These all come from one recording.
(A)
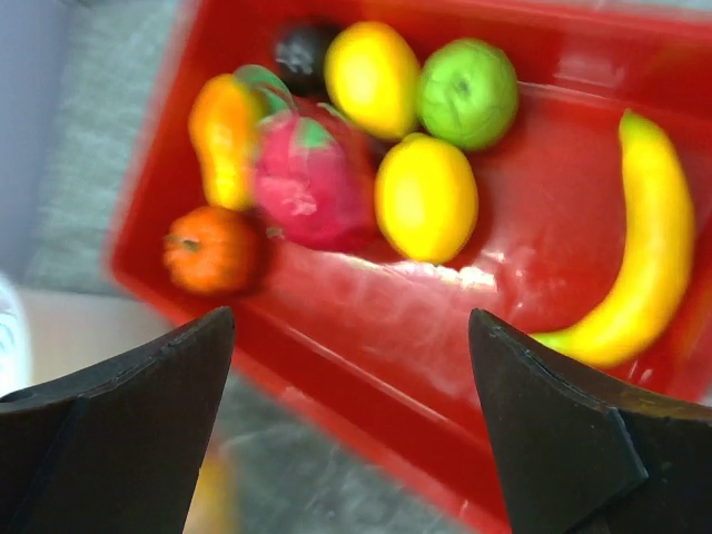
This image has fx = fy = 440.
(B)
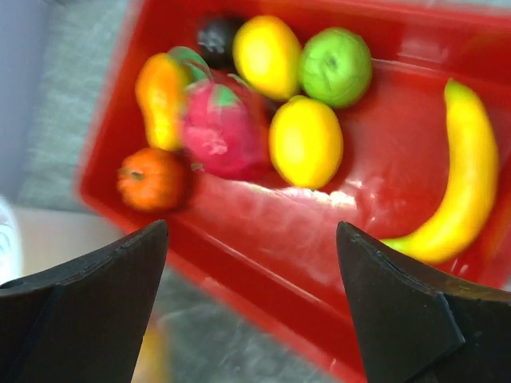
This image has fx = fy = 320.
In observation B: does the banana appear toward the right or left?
Right.
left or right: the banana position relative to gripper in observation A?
Right.
